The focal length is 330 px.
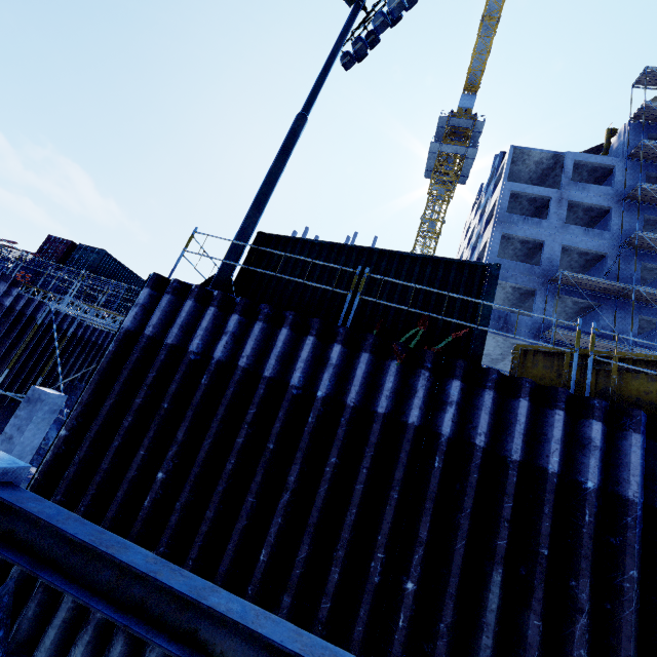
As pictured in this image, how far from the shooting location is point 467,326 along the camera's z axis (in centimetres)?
657

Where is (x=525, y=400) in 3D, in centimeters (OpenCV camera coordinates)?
(299, 110, 500)

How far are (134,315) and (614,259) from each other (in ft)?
93.2

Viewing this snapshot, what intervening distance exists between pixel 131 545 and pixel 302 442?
254cm

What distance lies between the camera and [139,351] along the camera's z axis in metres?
6.03

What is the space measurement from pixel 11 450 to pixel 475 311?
38.3 ft

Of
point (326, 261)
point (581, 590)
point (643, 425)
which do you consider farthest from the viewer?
point (326, 261)

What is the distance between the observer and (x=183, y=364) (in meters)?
5.84

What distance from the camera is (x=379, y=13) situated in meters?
10.1

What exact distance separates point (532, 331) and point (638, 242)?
30.5 ft

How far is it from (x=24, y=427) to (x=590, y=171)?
37.3 meters

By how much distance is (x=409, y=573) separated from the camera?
14.5ft

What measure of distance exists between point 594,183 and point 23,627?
38264mm

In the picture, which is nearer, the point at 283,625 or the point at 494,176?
the point at 283,625

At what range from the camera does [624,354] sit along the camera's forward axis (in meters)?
6.66

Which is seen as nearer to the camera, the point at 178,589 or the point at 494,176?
the point at 178,589

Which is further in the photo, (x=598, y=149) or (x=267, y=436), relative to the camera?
(x=598, y=149)

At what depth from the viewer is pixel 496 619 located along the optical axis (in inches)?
164

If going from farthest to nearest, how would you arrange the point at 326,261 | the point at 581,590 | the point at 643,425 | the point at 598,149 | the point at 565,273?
the point at 598,149, the point at 565,273, the point at 326,261, the point at 643,425, the point at 581,590

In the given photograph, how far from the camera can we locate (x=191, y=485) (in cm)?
511

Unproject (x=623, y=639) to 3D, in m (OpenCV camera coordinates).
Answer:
(3.54, 3.73, 3.94)

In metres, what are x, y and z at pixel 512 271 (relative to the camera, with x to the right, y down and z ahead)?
(12.77, -3.95, 22.77)

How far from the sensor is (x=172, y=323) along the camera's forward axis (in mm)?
6293
